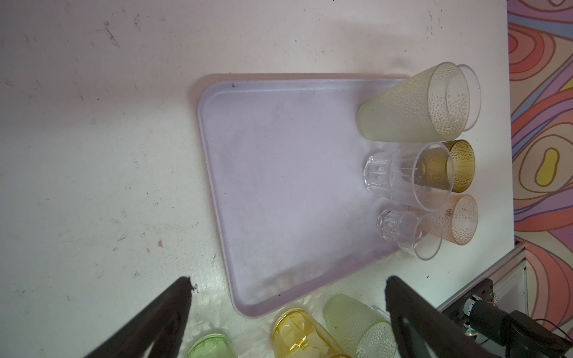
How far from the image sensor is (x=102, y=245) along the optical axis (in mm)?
196

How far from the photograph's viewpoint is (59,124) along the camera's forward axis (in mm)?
179

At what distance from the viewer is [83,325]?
193 mm

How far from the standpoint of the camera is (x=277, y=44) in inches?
10.11

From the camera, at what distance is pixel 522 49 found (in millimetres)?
517

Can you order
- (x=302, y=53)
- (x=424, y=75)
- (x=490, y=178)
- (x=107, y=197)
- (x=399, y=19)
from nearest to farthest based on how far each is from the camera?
(x=107, y=197) < (x=424, y=75) < (x=302, y=53) < (x=399, y=19) < (x=490, y=178)

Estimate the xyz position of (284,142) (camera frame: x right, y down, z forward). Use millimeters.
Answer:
(-3, -42, 265)

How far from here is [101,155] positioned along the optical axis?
192 millimetres

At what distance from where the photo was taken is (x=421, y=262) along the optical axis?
39.8 cm

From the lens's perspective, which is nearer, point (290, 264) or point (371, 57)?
point (290, 264)

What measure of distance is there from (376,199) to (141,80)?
0.350 metres

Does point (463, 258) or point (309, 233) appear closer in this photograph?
point (309, 233)

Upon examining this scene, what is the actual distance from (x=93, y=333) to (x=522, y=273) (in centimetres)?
96.4

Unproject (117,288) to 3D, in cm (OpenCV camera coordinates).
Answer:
(-17.2, 10.6, 20.2)

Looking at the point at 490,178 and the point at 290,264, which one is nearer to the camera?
the point at 290,264

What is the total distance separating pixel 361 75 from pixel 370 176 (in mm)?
149

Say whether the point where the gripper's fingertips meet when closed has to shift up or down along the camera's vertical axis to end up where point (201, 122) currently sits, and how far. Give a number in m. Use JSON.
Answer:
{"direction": "up", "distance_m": 0.105}

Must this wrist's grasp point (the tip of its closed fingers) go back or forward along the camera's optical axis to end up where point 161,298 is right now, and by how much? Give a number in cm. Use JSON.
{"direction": "back", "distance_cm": 1.7}

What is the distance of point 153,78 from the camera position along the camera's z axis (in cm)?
20.5

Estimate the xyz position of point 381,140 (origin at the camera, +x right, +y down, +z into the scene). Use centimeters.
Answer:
(14.3, -5.0, 30.4)

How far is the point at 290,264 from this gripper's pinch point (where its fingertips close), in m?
0.194

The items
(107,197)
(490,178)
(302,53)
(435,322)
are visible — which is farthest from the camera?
(490,178)

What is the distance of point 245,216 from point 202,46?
0.188 m

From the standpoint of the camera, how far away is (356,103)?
1.021 ft

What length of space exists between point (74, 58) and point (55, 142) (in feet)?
0.240

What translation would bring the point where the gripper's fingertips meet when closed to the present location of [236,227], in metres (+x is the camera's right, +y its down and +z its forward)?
(-0.062, 0.008, 0.150)

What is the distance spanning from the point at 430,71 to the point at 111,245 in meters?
0.367
